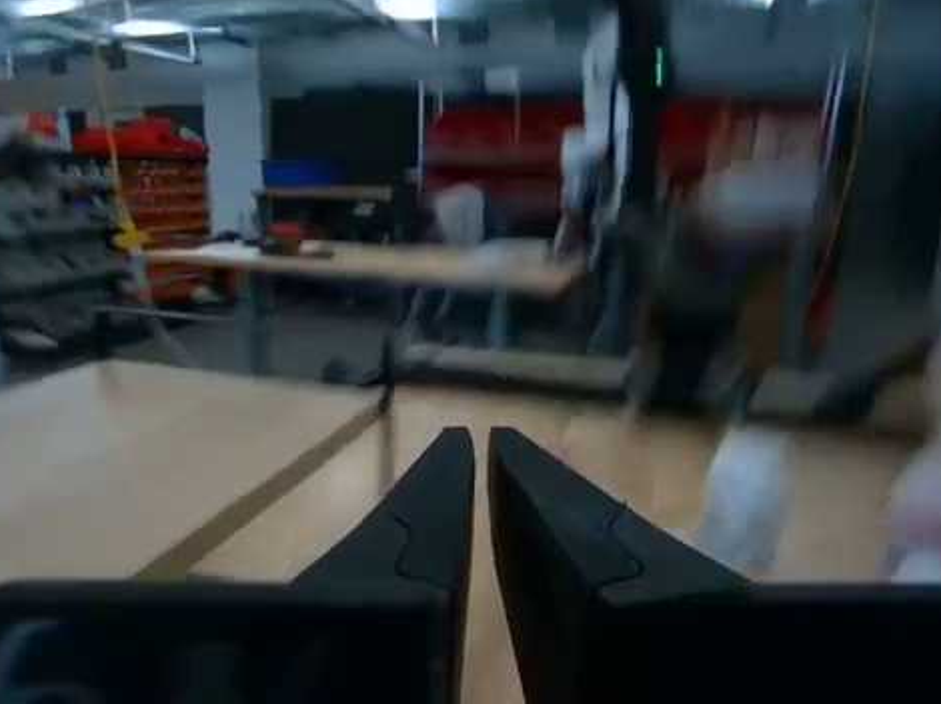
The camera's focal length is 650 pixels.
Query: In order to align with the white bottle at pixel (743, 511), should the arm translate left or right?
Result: right
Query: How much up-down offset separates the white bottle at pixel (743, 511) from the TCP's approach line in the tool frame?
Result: 7.6 in down
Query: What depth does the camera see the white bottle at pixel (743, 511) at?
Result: around 16.9 in
